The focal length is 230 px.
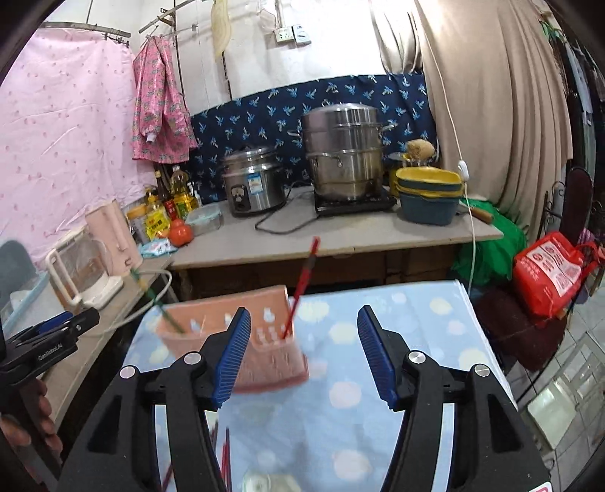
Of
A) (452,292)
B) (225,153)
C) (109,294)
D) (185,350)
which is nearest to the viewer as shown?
(185,350)

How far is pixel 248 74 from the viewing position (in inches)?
36.62

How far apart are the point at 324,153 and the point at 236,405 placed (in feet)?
2.296

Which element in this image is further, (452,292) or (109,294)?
(109,294)

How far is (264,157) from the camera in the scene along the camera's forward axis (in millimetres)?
842

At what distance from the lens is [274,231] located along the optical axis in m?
0.743

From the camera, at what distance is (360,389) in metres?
0.294

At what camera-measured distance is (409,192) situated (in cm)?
61.4

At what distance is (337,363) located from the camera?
1.126ft

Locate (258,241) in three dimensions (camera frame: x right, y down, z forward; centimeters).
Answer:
(-14.2, -4.1, 71.8)

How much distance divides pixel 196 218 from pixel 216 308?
63.8 centimetres

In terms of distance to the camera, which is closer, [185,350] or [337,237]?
[185,350]

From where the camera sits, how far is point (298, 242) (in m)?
0.672

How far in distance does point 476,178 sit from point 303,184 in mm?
868

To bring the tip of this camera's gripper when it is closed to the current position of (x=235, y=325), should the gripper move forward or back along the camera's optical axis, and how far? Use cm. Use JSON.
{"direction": "back", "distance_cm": 3.0}

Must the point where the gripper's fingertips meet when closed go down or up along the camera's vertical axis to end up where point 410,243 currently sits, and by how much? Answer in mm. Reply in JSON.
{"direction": "up", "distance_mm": 66}

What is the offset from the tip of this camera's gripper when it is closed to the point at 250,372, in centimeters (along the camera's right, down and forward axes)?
(-7.5, 12.7, 16.2)

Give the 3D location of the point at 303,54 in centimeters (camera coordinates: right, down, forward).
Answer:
(-0.3, -101.4, 86.6)

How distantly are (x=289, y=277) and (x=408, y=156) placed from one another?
65.9cm

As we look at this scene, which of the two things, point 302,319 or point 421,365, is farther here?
point 302,319

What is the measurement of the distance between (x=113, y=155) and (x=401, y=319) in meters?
1.263

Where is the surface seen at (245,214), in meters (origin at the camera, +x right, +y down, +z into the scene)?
(-0.235, -0.160, 0.915)

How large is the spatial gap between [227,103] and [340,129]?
25.91 inches

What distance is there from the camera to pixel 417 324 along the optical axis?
0.374m

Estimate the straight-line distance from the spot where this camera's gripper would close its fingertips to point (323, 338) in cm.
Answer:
28.8

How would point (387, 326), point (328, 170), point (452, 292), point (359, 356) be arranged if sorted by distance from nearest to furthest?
1. point (359, 356)
2. point (387, 326)
3. point (452, 292)
4. point (328, 170)

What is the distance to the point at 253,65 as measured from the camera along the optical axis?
2.961ft
